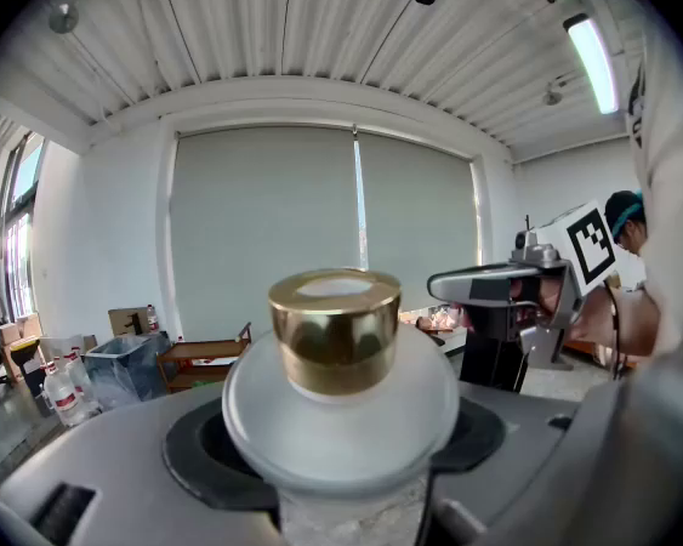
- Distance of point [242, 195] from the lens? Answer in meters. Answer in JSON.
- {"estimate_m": 1.52}
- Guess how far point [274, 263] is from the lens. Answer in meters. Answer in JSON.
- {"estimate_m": 1.63}
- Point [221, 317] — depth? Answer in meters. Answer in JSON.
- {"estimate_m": 1.51}
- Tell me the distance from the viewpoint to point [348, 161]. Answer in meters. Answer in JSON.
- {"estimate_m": 1.77}
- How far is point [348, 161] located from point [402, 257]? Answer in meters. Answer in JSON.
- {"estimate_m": 1.16}
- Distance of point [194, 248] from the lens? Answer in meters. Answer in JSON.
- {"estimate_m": 1.42}
